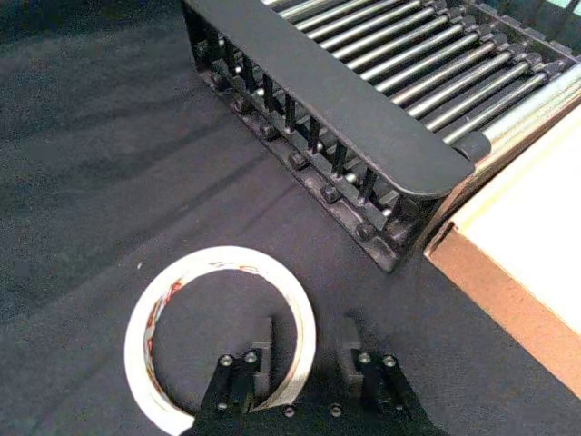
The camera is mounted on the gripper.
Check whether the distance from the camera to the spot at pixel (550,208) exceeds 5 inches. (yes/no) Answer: yes
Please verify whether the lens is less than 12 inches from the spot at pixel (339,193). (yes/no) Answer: yes
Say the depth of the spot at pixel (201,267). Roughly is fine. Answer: I'd estimate 8 inches.
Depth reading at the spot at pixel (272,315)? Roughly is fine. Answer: The depth is 7 inches.
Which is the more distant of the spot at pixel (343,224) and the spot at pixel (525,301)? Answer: The spot at pixel (343,224), it's more distant.
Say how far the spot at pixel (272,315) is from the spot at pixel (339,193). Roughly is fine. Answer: ~3 inches
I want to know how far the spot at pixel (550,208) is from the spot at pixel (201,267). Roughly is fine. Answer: Straight line: 9 inches.
